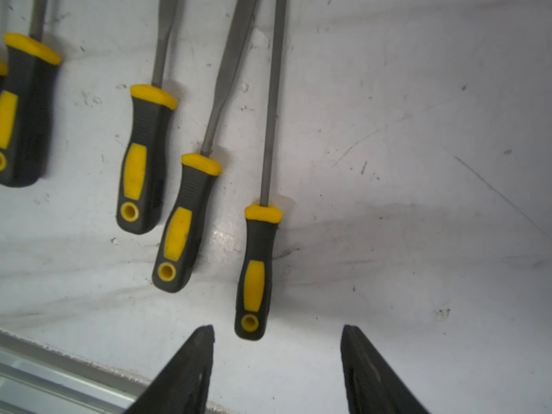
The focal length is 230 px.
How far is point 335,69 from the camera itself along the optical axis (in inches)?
3.86

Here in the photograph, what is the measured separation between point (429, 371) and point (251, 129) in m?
0.147

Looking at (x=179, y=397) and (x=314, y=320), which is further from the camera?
(x=314, y=320)

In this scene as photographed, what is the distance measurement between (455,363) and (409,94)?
128 mm

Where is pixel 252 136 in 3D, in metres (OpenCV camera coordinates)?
(-0.011, -0.030, 0.106)

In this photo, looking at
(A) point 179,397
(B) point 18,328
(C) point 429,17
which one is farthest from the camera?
(B) point 18,328

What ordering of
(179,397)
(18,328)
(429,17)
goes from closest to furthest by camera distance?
1. (179,397)
2. (429,17)
3. (18,328)

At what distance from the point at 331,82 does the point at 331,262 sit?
7.7 centimetres

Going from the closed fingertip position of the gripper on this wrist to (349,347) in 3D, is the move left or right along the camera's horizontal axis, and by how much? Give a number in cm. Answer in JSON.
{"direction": "right", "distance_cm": 2.7}

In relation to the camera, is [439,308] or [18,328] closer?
[439,308]

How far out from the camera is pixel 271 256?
4.20 inches

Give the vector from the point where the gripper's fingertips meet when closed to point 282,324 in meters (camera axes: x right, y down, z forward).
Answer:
(0.002, 0.008, 0.028)

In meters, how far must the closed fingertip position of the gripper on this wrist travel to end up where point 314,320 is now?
0.033

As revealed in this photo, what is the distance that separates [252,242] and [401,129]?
0.080 m

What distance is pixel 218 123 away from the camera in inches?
4.18

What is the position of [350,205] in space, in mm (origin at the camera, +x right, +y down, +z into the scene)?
(35, -1, 108)

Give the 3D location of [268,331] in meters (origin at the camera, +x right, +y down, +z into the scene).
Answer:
(-0.004, 0.063, 0.125)

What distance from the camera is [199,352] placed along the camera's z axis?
0.077 metres

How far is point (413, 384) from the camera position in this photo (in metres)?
0.124

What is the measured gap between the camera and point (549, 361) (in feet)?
0.375

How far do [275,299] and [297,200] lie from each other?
1.98 inches

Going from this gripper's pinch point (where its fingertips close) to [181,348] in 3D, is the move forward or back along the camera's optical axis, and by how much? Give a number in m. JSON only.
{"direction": "back", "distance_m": 0.017}

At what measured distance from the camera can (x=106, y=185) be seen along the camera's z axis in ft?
0.385

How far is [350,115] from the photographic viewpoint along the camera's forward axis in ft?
0.331

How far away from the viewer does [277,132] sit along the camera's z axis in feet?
0.344

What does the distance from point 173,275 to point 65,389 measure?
12.1 cm
